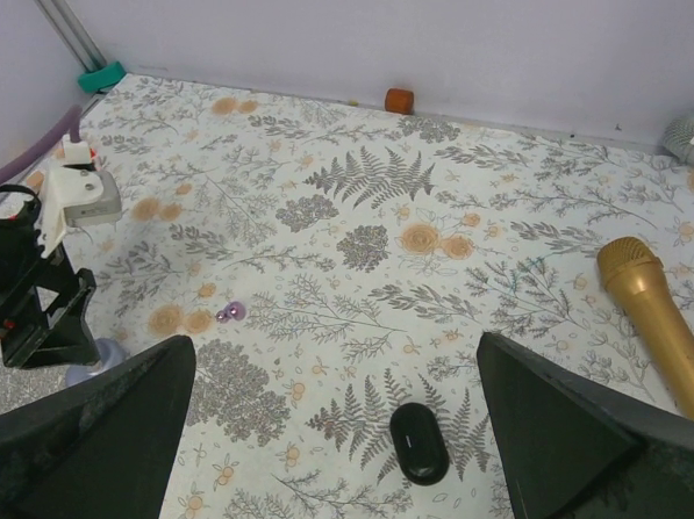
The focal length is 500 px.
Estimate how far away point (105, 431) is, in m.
0.094
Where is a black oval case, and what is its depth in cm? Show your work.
Position in the image: (414, 426)
Edge pixels: (407, 403), (431, 483)
Apparent size = √((431 − 407)² + (483 − 403)²) = 84 px
True size ≈ 6.5 cm
Distance from the camera = focal length × true size ÷ apparent size = 500 × 6.5 ÷ 84 = 38.7 cm
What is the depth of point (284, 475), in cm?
43.1
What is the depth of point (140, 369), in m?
0.112
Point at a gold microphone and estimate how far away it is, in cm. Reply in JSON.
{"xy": [632, 278], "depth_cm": 42.0}
